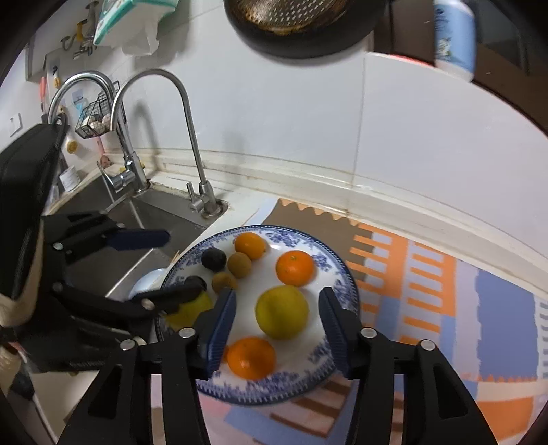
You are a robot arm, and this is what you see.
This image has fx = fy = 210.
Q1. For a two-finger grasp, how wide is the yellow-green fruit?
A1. 2 in.

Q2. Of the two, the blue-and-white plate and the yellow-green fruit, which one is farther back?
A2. The blue-and-white plate.

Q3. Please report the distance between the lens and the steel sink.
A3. 16 in.

